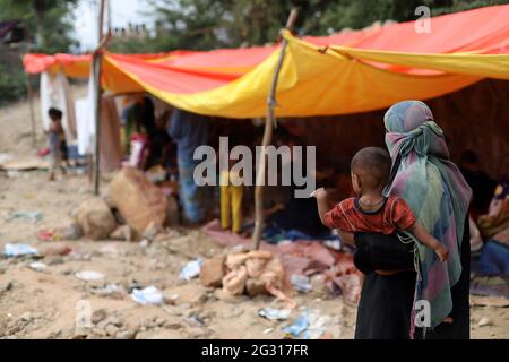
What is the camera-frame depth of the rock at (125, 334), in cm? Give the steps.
Opposite edges: (115, 335), (136, 334)
True span across the view ~ 13.2 cm
Span in the image = sqrt((136 - 115)**2 + (335 - 334)**2) = 21 px
Focal length ~ 520 px
Depth = focal length * true span / span in the image = 520 * 13.2 / 21 = 326.9 cm
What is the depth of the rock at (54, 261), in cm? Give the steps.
Opposite edges: (45, 261), (63, 259)
True span across the view ~ 15.6 cm
Span in the image = sqrt((63 - 45)**2 + (261 - 259)**2) = 18 px
Depth = focal length * true span / span in the image = 520 * 15.6 / 18 = 450.7 cm
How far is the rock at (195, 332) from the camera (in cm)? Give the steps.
Opposite edges: (185, 332), (208, 332)
True span across the view ~ 14.7 cm
Span in the image = 208 - 185 = 23 px
Depth = focal length * true span / span in the image = 520 * 14.7 / 23 = 332.3 cm
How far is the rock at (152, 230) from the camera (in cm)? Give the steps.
Opposite edges: (158, 223), (144, 238)
True span across the view ~ 22.0 cm
Span in the image = sqrt((158 - 144)**2 + (238 - 223)**2) = 21 px
Depth = focal length * true span / span in the image = 520 * 22.0 / 21 = 544.8 cm
